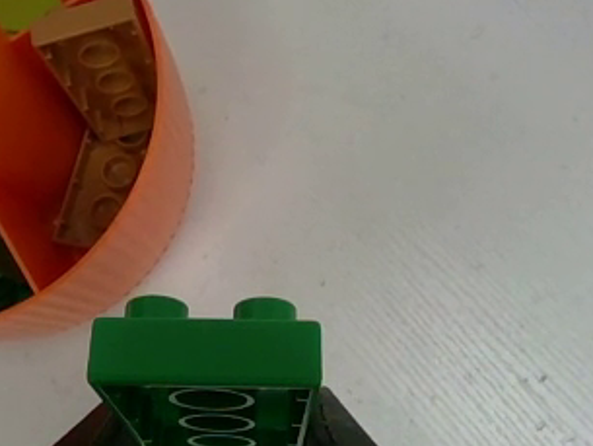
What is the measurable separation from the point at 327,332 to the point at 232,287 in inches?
1.70

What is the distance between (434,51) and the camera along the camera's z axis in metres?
0.333

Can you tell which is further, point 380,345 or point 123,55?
point 380,345

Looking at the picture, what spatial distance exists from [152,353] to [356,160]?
229 millimetres

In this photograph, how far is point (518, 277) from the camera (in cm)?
31.3

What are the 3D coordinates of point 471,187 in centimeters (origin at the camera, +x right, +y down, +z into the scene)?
(7.1, -1.4, 32.1)

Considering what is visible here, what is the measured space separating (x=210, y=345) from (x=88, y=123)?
17.1cm

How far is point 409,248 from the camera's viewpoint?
0.317m

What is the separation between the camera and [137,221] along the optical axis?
237 mm

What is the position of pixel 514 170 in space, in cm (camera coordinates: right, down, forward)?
(8.8, -2.1, 32.2)

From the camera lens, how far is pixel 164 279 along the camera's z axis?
31.8 cm

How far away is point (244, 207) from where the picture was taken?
0.323 meters

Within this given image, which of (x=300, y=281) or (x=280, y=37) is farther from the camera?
(x=280, y=37)

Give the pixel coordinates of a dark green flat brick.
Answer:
[205,390]

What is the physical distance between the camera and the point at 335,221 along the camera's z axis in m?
0.320

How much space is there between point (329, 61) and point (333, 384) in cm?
13.5

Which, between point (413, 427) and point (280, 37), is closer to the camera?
point (413, 427)

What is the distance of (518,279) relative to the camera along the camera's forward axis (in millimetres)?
313
